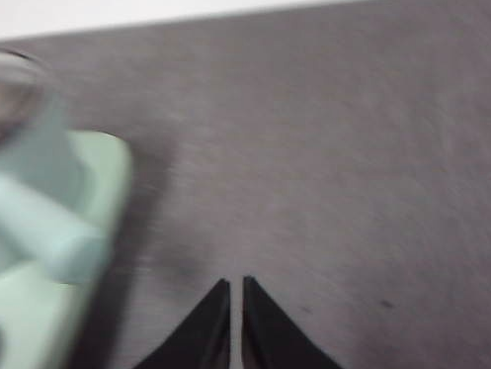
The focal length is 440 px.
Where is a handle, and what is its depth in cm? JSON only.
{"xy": [71, 249], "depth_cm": 20.7}
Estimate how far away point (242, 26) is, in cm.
64.0
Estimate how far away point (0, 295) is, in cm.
27.0
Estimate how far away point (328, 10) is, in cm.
64.0
